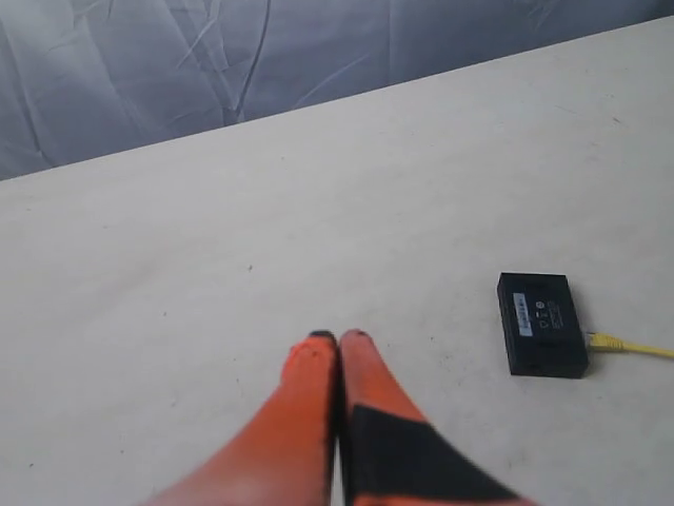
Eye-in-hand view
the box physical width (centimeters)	5.7
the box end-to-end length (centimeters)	8.4
